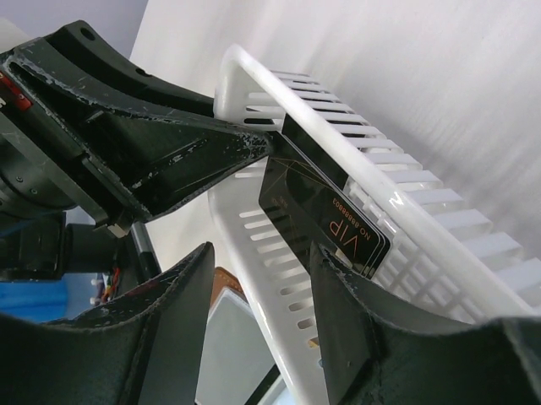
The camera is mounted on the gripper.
Of the two, the point at <497, 182> and the point at <193, 190>, which one is farther back? Reply in plain English.
As for the point at <497, 182> and the point at <193, 190>, the farther away is the point at <193, 190>.
Depth of the point at <58, 16> from the viewer? Reply in plain English.
The z-distance from the camera to the point at <58, 16> is 20.0 inches.
If I'm looking through this camera, how far away is the point at <93, 100>? Reply in plain English.
From the viewpoint of this photo, the point at <93, 100> is 5.9 inches away.
distance from the point at <251, 367> to the point at <58, 16>? Reply in plain English.
From the point at <251, 367> to the point at <58, 16> it is 23.1 inches.
Now find how far the point at <193, 190> is from the point at <497, 182>. Reply in plain English.
The straight-line distance between the point at <497, 182> and the point at <193, 190> is 5.6 inches.
Which is farther out, the point at <188, 391> or the point at <251, 367>? Reply in plain English.
As for the point at <188, 391> and the point at <251, 367>, the farther away is the point at <251, 367>.
How far into the scene is the point at <304, 185>, counting from the camera? Reply in plain English.
The camera sees the point at <304, 185> at a depth of 6.6 inches.
